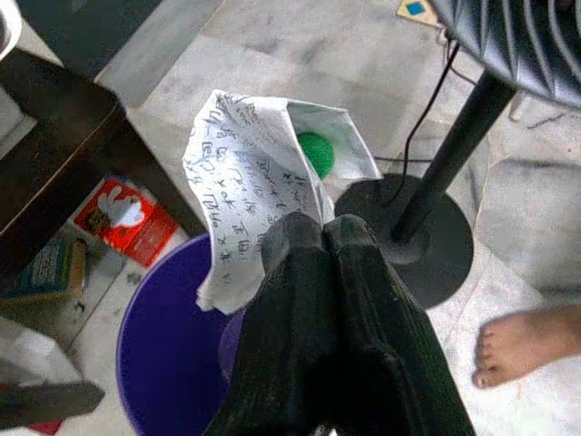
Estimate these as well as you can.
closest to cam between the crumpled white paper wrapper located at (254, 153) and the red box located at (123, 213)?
crumpled white paper wrapper
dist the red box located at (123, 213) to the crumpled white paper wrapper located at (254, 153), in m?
0.636
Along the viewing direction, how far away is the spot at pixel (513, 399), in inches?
25.3
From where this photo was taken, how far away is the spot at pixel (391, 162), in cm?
82.4
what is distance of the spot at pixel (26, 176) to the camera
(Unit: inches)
14.1
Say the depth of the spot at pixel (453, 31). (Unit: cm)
18.7
